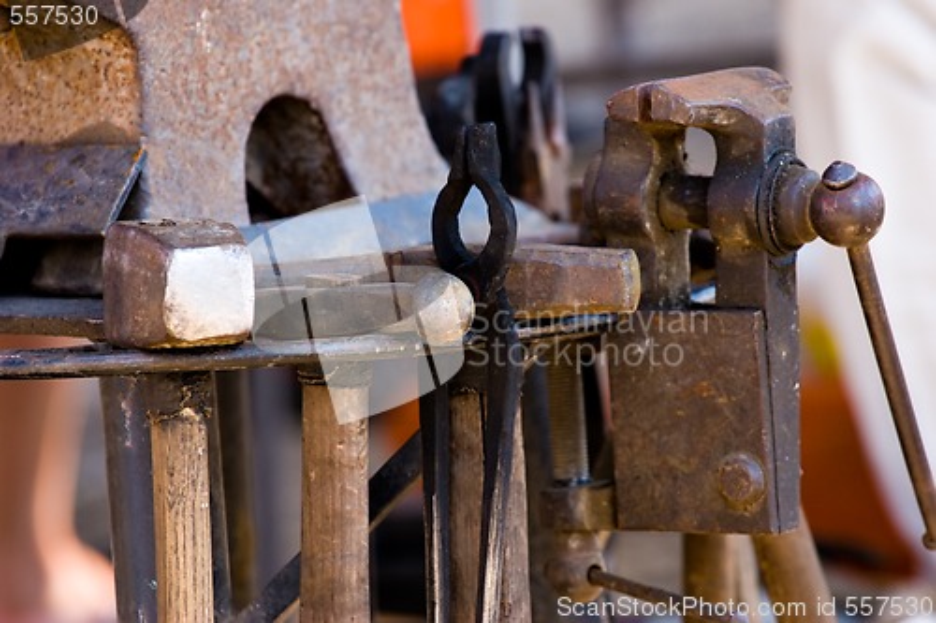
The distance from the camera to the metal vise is 1.47 m.
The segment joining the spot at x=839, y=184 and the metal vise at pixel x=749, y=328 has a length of 0.12 m.
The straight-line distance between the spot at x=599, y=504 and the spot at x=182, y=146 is 0.37 m.
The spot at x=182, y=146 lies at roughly 1.50 m from the camera.
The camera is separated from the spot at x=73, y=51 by 1.50 m.
